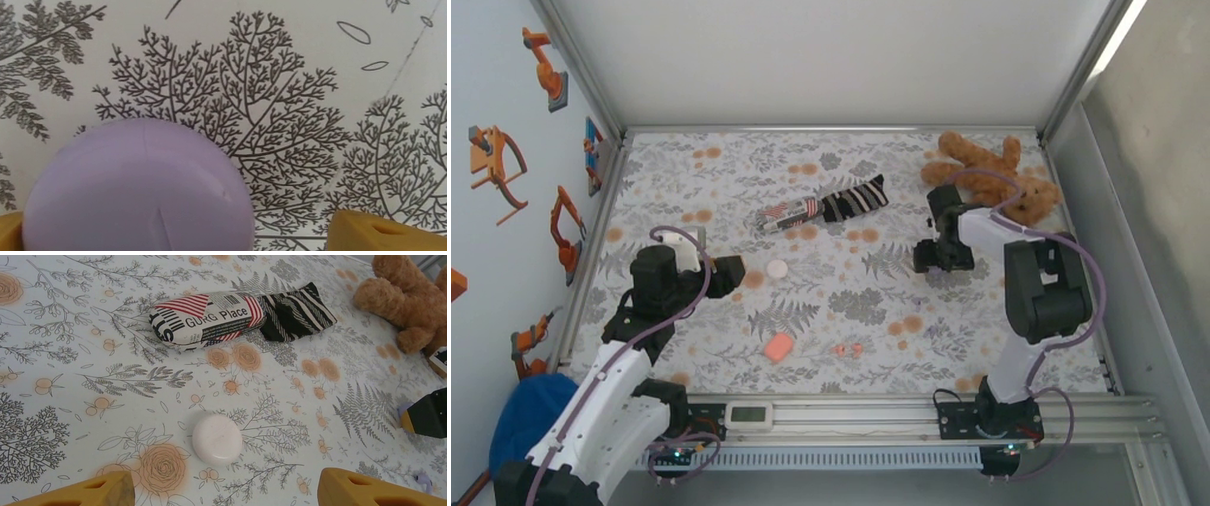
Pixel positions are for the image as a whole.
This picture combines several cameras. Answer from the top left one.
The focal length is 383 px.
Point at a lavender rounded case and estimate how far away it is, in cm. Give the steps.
Position in the image: (138, 219)
Opposite edges: (24, 221), (253, 221)
Apparent span = 253 - 24 = 229 px
Actual span ≈ 4.9 cm
Depth = focal length × actual span / apparent span = 383 × 4.9 / 229 = 8.2 cm
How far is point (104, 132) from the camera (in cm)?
8.1
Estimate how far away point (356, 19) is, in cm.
8.4
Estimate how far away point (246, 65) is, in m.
0.086
